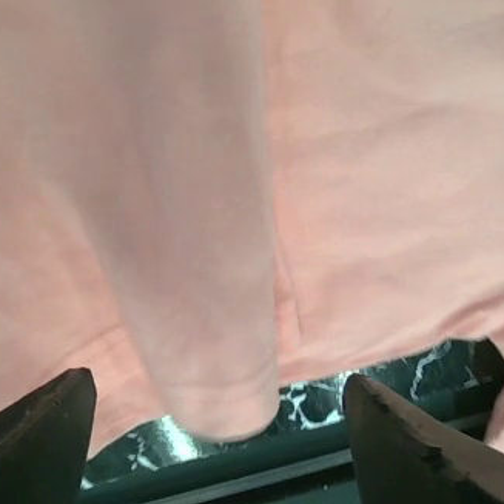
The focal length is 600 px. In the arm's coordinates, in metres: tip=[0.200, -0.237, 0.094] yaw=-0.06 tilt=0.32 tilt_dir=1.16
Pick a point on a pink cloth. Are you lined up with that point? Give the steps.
Pink cloth: at (208, 171)
Spot straight below the gripper: (195, 245)
Gap right in the image ≈ 0.007 m
Gap up in the image ≈ 0.022 m
Image right, in the arm's axes = (cos(yaw), sin(yaw)) = (cos(-0.06), sin(-0.06)) = (0.998, -0.060)
Image up, in the arm's axes = (-sin(yaw), cos(yaw)) = (0.060, 0.998)
Move = gap right · image right + gap up · image up = 0.007 · (0.998, -0.060) + 0.022 · (0.060, 0.998) = (0.008, 0.022) m
New position = tip + move = (0.200, -0.237) + (0.008, 0.022) = (0.208, -0.215) m
Distance to move = √(0.008² + 0.022²) = 0.023 m
Lined up (within 0.02 m)? 0.023 ≥ 0.02, so no
